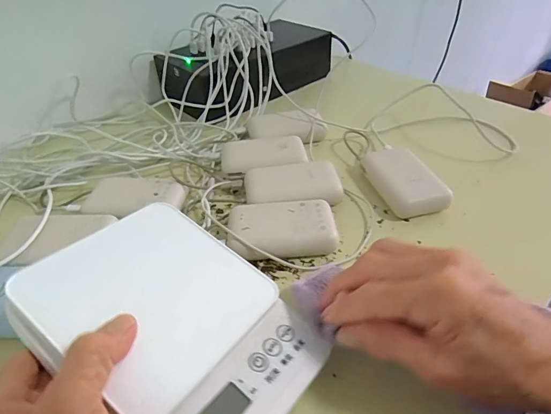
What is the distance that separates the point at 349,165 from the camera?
473 millimetres

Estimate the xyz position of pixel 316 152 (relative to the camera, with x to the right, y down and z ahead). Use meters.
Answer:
(0.054, -0.073, 0.506)

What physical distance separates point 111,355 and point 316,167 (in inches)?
11.68

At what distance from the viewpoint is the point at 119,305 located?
0.753 feet

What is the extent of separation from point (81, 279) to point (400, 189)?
306 mm

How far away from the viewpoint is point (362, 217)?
401 millimetres

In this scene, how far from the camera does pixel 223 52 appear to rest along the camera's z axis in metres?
0.544

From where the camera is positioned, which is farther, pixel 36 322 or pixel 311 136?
pixel 311 136

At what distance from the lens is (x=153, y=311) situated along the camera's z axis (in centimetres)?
23.2

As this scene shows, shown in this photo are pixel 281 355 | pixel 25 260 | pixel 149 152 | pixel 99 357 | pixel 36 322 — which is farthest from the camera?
pixel 149 152

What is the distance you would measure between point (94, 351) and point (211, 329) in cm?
6.8

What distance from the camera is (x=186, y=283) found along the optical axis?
9.94 inches

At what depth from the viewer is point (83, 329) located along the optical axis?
214 mm

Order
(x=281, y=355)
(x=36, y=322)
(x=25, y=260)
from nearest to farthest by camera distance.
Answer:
(x=36, y=322) < (x=281, y=355) < (x=25, y=260)

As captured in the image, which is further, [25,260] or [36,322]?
[25,260]

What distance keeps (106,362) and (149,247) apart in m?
0.090

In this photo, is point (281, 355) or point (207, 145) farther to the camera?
point (207, 145)

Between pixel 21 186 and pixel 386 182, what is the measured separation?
426mm

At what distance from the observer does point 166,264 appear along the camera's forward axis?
0.849 ft

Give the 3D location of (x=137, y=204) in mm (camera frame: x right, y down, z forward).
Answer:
(-143, -3, 395)

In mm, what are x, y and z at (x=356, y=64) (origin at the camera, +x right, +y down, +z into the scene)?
(140, -247, 661)

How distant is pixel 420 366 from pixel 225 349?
0.110m

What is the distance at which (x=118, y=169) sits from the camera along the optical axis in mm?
475
